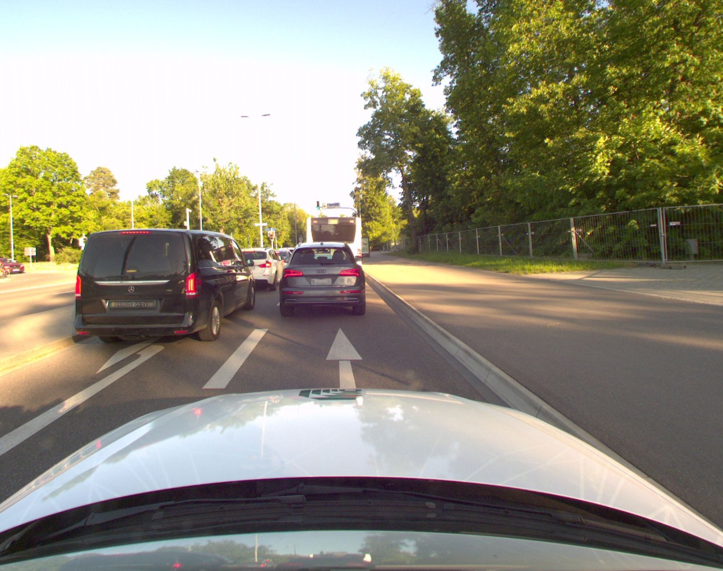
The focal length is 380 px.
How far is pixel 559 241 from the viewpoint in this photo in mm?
18880

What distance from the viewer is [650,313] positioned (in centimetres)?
685

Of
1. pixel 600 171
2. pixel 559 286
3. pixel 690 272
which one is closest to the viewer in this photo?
pixel 559 286

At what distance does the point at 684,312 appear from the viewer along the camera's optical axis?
22.2 feet

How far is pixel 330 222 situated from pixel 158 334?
40.5 feet

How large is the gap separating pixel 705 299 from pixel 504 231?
18.2 m

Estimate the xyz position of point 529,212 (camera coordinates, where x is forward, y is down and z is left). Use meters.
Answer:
(23.56, -4.35, -9.83)

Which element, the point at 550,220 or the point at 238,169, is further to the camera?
the point at 238,169

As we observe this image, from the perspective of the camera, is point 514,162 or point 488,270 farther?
point 514,162

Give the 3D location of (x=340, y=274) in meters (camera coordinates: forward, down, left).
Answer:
(7.85, -0.24, 0.46)

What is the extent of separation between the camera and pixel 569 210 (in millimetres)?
17598

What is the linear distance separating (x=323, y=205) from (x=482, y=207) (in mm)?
14964

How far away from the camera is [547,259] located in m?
18.1

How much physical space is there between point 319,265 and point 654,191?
13.8m

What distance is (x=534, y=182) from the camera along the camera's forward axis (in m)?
19.0

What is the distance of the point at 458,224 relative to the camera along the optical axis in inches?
1492

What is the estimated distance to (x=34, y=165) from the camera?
2319 inches

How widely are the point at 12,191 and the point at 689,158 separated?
8629 centimetres

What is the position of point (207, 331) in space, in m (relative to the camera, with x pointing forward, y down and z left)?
(6.08, 0.72, 2.50)

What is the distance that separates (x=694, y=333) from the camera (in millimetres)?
5482

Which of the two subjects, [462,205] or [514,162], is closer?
[514,162]

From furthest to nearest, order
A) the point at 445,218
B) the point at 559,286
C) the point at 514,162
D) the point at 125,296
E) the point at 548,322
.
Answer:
the point at 445,218, the point at 514,162, the point at 559,286, the point at 548,322, the point at 125,296

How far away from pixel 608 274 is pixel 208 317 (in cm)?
1228
